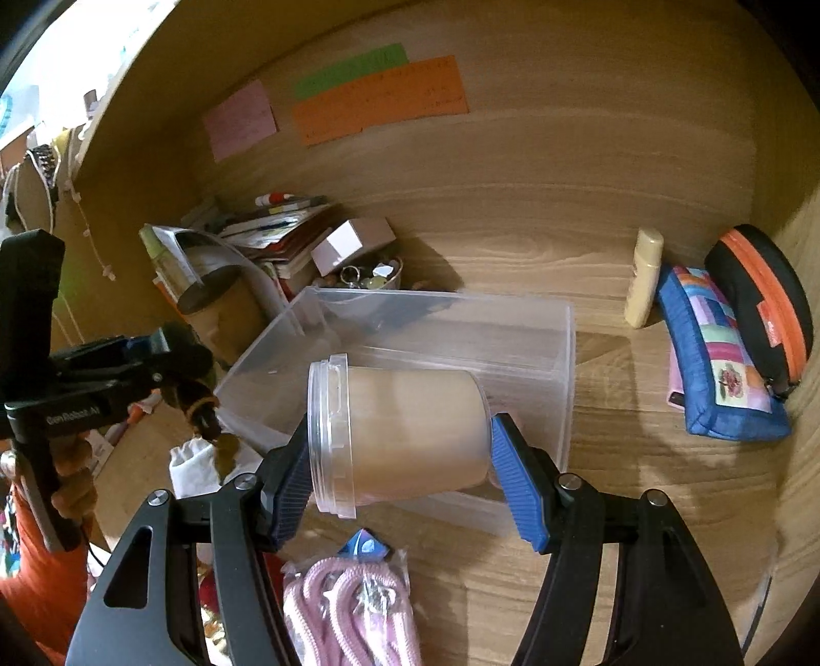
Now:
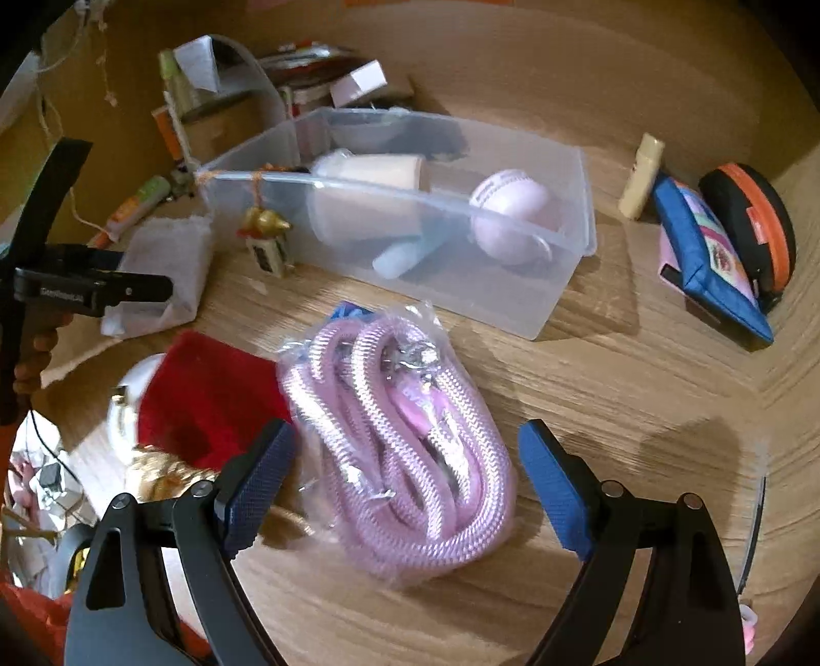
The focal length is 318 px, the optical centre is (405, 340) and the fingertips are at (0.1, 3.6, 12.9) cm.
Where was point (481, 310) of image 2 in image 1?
[478, 518]
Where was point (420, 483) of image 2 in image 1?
out of view
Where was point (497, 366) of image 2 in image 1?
[488, 569]
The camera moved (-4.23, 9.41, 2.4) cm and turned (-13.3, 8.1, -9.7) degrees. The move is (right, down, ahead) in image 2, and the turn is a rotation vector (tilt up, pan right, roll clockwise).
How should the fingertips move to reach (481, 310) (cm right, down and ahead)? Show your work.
In image 1: (478, 518)
Lens distortion: too large to triangulate
Estimated depth ≈ 17.4 cm
Right of the camera ≈ 4.3 cm
Down from the camera ≈ -1.7 cm
From the fingertips = (right, down, depth) − fingertips = (4.3, -1.7, 17.4) − (0.1, 3.6, 12.9) = (4.2, -5.3, 4.5) cm
Is that point where the fingertips would close? no
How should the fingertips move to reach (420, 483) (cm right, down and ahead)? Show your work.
In image 1: out of view, so can't triangulate
Estimated depth ≈ 10.9 cm
Right of the camera ≈ 0.6 cm
Down from the camera ≈ 5.3 cm
From the fingertips = (right, down, depth) − fingertips = (0.6, 5.3, 10.9) − (0.1, 3.6, 12.9) = (0.5, 1.7, -2.0) cm
Is that point where the fingertips would close? maybe
